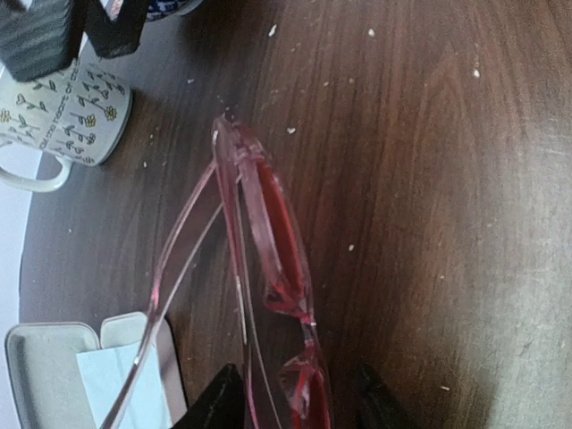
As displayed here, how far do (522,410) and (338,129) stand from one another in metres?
0.133

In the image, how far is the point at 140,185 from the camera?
0.630ft

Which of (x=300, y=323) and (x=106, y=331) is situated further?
(x=106, y=331)

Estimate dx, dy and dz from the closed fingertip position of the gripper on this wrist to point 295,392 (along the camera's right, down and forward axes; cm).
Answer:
(0.0, 1.6, 1.7)

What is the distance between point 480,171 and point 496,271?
3.6 cm

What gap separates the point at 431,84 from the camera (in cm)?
10.5

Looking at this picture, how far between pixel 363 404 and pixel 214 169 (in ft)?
0.427

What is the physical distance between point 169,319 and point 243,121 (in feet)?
0.385

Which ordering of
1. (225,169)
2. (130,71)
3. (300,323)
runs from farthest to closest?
(130,71) > (225,169) > (300,323)

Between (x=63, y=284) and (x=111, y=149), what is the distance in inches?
6.19

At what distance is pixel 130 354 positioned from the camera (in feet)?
0.527

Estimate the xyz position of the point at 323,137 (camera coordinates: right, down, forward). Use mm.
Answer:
(13, -37, 126)

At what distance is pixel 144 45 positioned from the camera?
250 mm

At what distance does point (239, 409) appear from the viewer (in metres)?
0.089

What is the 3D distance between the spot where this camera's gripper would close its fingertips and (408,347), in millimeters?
41

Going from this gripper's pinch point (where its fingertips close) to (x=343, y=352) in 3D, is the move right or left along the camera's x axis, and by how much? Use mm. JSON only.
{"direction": "right", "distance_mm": 18}

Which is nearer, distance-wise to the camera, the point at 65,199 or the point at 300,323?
the point at 300,323

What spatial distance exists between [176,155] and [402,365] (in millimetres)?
167

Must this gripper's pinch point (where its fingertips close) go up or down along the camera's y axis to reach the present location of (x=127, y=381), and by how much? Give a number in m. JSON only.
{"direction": "down", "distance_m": 0.048}

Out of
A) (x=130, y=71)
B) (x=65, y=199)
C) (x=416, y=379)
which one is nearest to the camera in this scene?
(x=416, y=379)

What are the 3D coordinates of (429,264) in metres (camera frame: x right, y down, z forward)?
(0.047, 0.014, 0.097)

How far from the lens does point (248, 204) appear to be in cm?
13.1

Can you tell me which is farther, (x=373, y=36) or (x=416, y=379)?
(x=373, y=36)

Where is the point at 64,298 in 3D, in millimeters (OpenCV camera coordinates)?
(-239, 77, 246)

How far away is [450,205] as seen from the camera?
0.317 feet

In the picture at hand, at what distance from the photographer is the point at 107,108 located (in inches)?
7.80

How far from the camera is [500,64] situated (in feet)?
0.299
